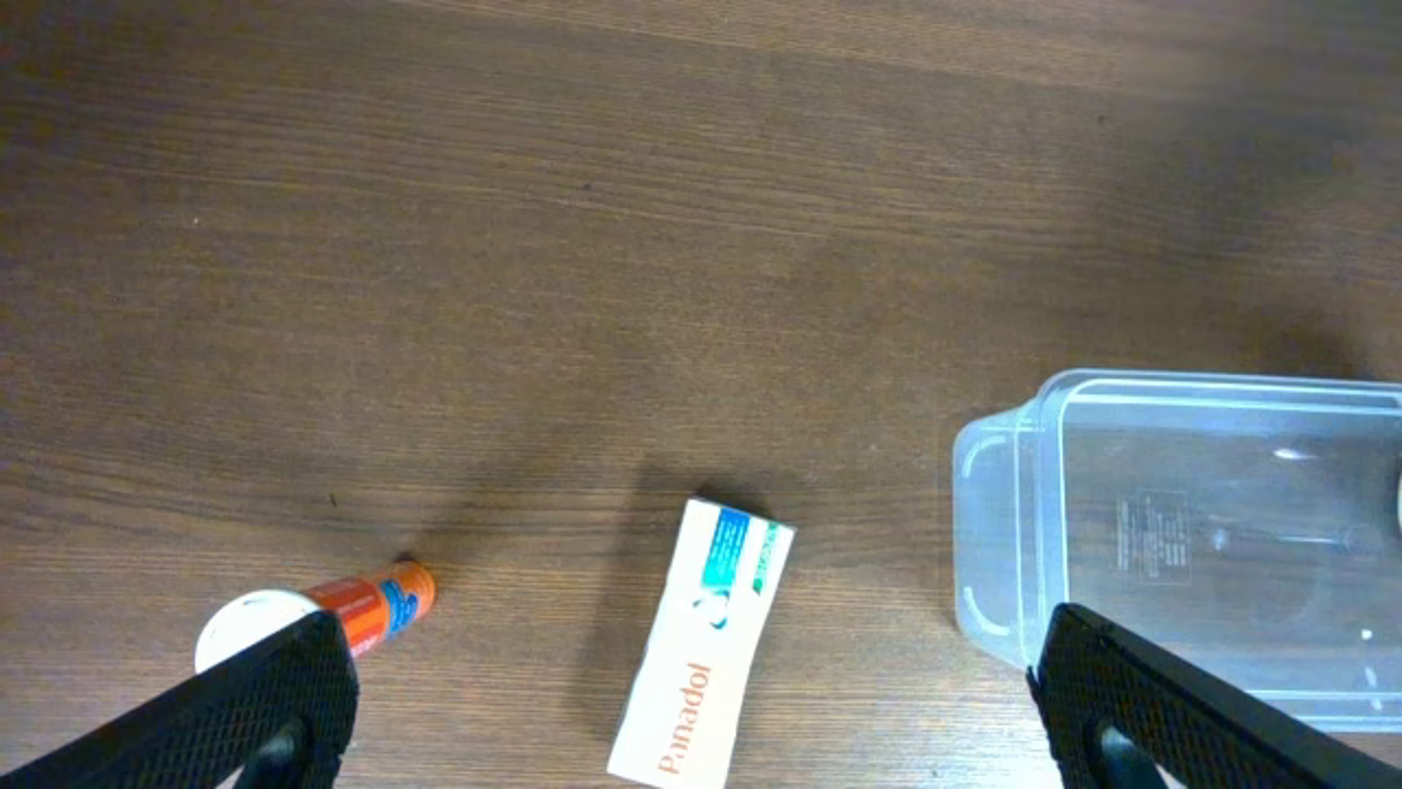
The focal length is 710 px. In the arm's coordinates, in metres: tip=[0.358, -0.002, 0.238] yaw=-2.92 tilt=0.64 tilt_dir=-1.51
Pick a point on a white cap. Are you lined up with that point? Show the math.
White cap: pixel (266, 610)
Spot straight below the gripper: (641, 555)
Gap right in the image ~ -0.105 m
Gap up in the image ~ -0.008 m
Image right, in the arm's axes = (cos(yaw), sin(yaw)) = (cos(-2.92), sin(-2.92)) = (-0.976, -0.220)
Image up, in the arm's axes = (-sin(yaw), cos(yaw)) = (0.220, -0.976)
Move = gap right * image right + gap up * image up = -0.105 * (-0.976, -0.220) + (-0.008) * (0.220, -0.976) = (0.101, 0.031) m
Goal = tip + move = (0.358, -0.002) + (0.101, 0.031) = (0.459, 0.029) m
Length of the move = sqrt(0.101**2 + 0.031**2) = 0.106 m
Lined up (within 0.02 m)? 0.106 >= 0.02, so no
